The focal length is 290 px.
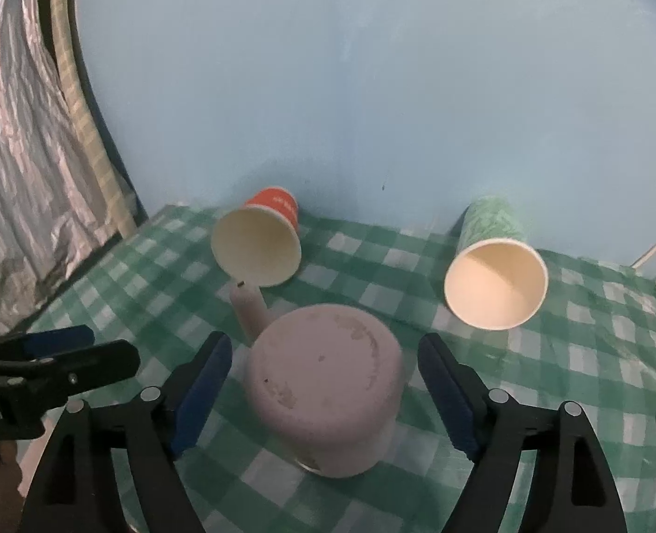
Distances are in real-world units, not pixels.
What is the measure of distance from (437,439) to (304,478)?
0.091 meters

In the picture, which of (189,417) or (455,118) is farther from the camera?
(455,118)

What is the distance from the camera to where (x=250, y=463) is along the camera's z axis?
0.511ft

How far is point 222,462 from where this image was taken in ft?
0.511

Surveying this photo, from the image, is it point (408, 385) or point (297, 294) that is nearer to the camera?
point (408, 385)

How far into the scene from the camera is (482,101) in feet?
0.716

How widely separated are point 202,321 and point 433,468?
23.6 centimetres

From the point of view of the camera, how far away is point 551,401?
153mm

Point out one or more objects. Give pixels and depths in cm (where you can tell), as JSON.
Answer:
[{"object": "long handle", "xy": [250, 310], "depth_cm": 15.4}, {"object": "silver curtain", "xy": [23, 169]}, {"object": "green paper cup", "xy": [493, 272], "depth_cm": 24.7}, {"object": "orange paper cup", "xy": [261, 239], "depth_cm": 27.3}, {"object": "green checked tablecloth", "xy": [569, 332]}]

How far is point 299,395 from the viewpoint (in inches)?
3.93

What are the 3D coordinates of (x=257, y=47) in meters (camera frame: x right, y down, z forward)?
(-0.082, -0.256, 0.259)

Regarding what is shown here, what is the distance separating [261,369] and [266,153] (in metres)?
0.317

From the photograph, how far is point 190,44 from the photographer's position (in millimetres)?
273

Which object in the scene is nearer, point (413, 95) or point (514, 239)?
point (514, 239)

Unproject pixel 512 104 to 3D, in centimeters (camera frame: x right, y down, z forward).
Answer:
(18.0, -15.7, 20.5)

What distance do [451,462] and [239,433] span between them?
0.480ft

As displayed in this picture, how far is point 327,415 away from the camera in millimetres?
93

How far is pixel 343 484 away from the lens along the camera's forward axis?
0.142m
